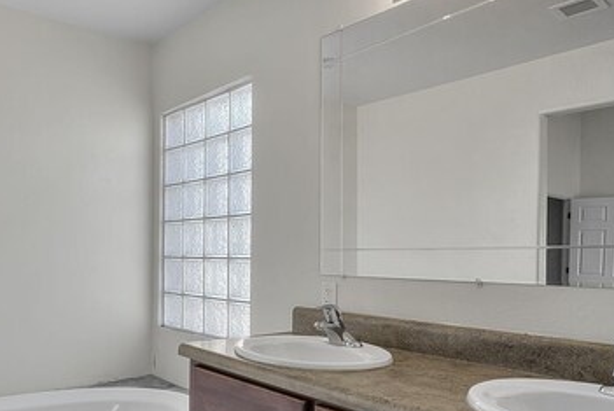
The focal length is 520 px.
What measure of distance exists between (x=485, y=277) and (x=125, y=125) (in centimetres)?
221

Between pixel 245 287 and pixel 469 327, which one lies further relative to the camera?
pixel 245 287

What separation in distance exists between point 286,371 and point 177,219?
5.89 feet

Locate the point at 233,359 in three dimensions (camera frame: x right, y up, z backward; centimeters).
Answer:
(-21, -44, -143)

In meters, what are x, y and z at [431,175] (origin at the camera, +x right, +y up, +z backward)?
(0.40, 0.09, -1.80)

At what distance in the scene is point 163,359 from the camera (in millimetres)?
2859

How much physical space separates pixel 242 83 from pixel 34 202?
1.26 meters

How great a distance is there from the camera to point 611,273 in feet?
4.63

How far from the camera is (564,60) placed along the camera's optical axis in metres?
1.54

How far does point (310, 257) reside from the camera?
2.11 metres

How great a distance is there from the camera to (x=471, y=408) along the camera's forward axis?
3.39 ft

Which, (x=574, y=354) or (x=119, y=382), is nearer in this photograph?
(x=574, y=354)

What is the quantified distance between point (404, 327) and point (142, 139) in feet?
6.66

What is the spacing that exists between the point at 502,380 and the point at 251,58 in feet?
5.82

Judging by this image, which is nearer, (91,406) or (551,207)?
(551,207)

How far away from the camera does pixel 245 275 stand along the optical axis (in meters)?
2.47

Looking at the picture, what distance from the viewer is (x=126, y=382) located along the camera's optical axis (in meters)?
2.76

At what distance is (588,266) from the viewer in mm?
1447

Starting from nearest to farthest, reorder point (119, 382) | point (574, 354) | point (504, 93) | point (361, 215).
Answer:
1. point (574, 354)
2. point (504, 93)
3. point (361, 215)
4. point (119, 382)

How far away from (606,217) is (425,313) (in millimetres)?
573

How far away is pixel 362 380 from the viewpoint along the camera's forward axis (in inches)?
49.4

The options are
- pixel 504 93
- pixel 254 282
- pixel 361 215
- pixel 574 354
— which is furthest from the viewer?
pixel 254 282

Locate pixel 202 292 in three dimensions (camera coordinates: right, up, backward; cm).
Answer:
(-57, -47, -270)
